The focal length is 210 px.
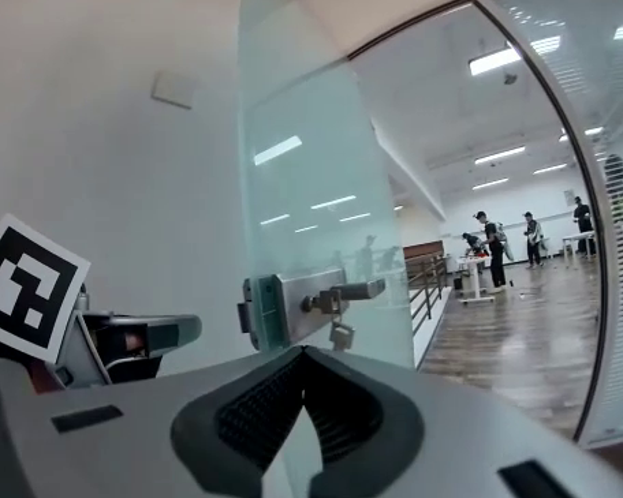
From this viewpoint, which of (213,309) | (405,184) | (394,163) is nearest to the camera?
(213,309)

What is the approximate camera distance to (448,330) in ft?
8.153

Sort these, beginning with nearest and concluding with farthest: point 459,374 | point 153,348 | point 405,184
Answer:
point 153,348
point 459,374
point 405,184

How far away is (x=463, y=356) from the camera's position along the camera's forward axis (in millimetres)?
1839

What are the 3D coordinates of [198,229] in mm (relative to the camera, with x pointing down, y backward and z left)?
(-35, -348, 207)

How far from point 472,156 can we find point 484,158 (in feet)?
0.993

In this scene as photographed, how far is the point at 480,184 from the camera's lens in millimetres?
4089

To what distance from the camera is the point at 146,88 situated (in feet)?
0.905

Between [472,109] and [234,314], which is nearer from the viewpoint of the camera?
[234,314]

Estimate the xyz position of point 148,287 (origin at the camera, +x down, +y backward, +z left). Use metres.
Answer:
(0.060, -0.268, 0.254)

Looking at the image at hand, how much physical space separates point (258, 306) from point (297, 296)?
3.8 centimetres

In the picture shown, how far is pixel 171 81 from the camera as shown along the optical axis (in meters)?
0.316

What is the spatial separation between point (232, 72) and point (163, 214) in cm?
46.0

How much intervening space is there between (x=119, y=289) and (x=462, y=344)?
3022mm

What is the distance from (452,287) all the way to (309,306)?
17.684 ft

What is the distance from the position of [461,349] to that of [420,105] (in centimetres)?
344.5

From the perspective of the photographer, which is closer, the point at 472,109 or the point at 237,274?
the point at 237,274

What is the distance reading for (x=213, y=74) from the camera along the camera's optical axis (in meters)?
0.400

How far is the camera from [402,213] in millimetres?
4302

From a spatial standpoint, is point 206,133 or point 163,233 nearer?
point 163,233

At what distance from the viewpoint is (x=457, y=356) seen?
6.132 ft

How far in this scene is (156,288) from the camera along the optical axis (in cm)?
27.7

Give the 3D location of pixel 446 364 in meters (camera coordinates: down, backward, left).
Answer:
(1.213, -1.786, -1.413)
